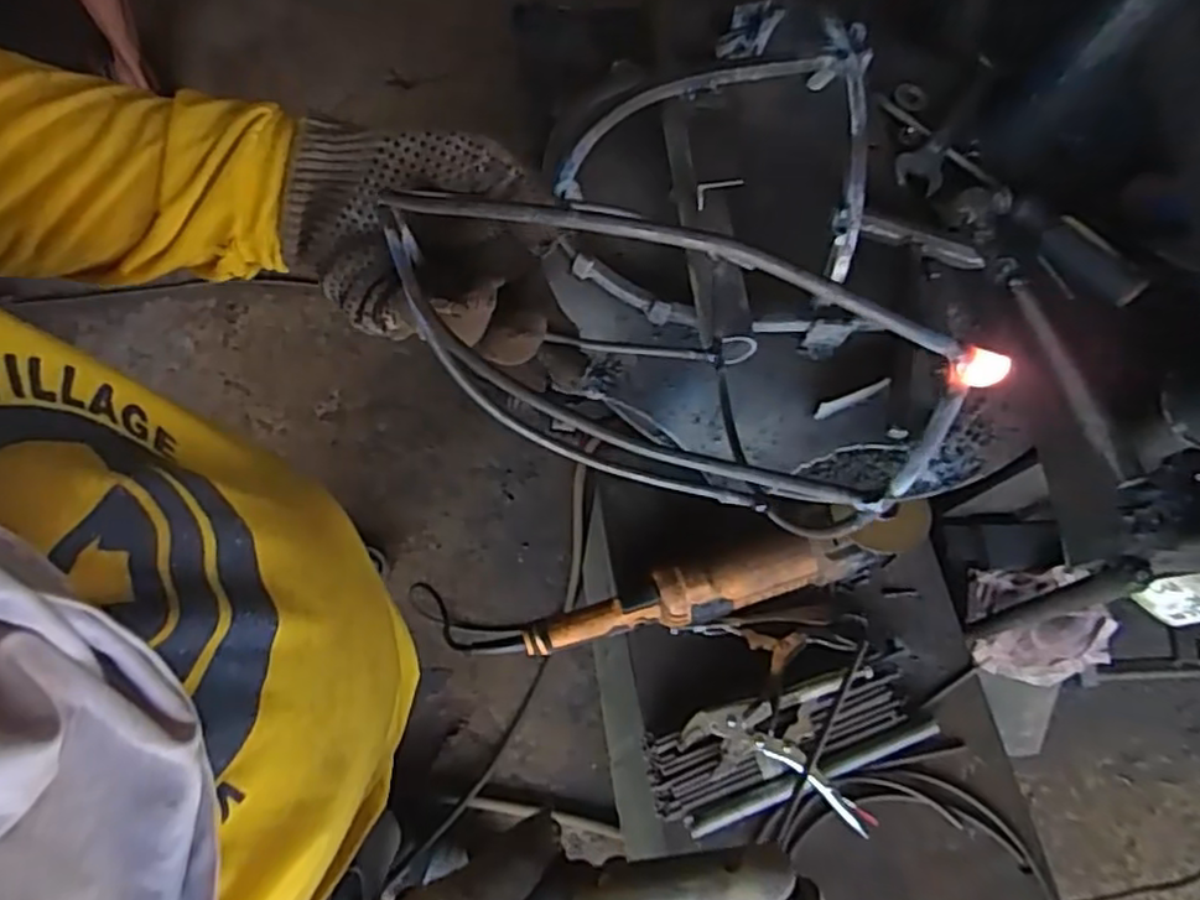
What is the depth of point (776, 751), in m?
0.703
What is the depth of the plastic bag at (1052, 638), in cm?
105.1
